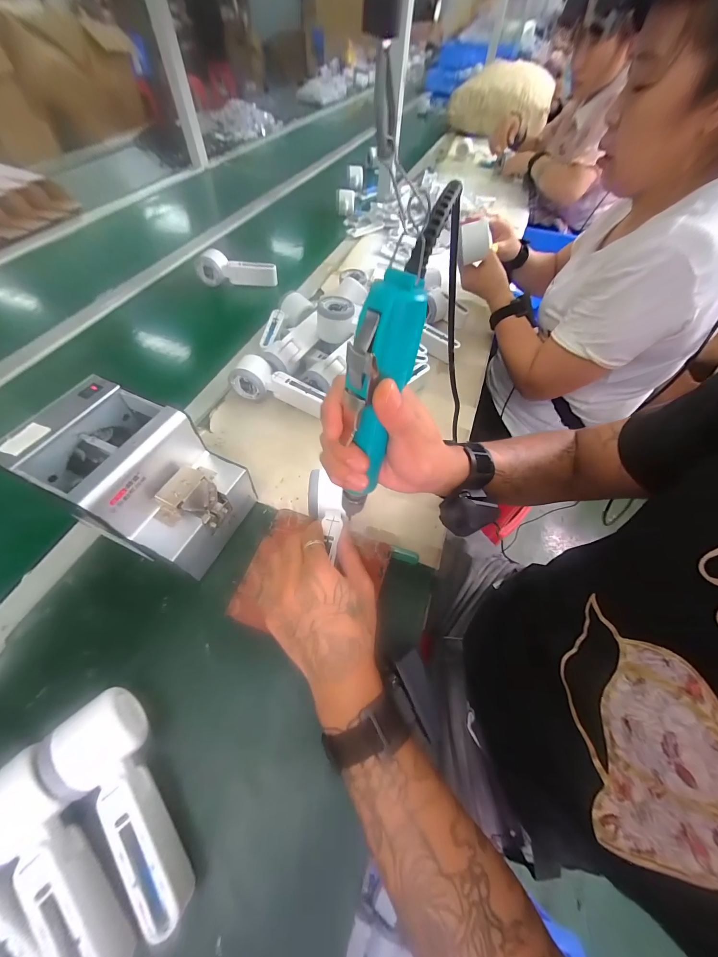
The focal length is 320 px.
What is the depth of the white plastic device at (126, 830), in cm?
26.3
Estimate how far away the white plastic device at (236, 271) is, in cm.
73.6
